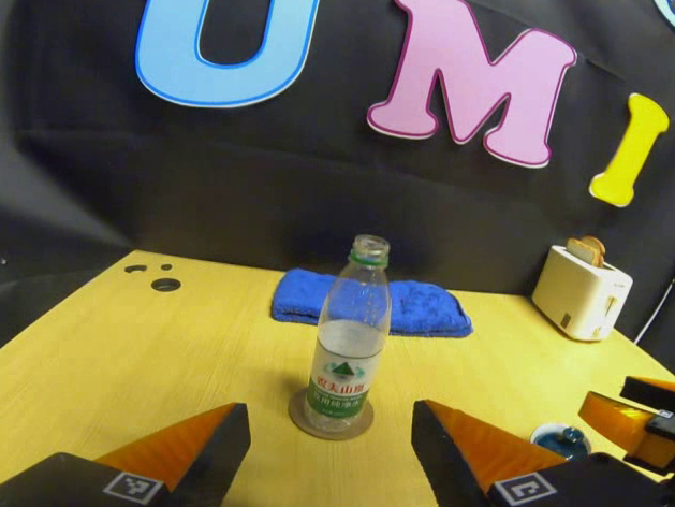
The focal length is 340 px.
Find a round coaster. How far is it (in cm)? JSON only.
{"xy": [297, 400], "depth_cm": 35.5}
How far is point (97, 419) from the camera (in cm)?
24.8
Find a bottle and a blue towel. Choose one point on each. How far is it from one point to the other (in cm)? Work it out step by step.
Bottle: pixel (355, 317), depth ~ 26.3 cm
Blue towel: pixel (426, 312), depth ~ 55.2 cm
Gap across the image ~ 14.9 cm
Depth gap = 55.2 - 26.3 = 28.9 cm
Total distance = sqrt(gap across the image**2 + depth gap**2) = sqrt(14.9**2 + 28.9**2) = 32.5 cm
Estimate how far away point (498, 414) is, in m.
0.35
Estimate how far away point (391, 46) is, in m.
0.46
